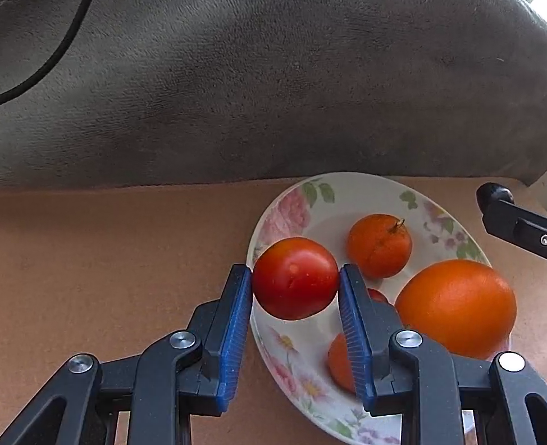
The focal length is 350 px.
3D dist the point at <321, 49> to the point at <273, 227>: 9.5 cm
estimated depth of the point at <271, 167>: 21.0 cm
the point at <346, 135> camera range: 20.5 cm
dist the point at <304, 442> to the point at <82, 205>: 17.5 cm
distance from camera to the point at <176, 357>: 7.5 cm
camera-to-point at <82, 205> distance: 18.0 cm
farther of the point at <304, 442> and the point at <273, 227>: the point at <273, 227>
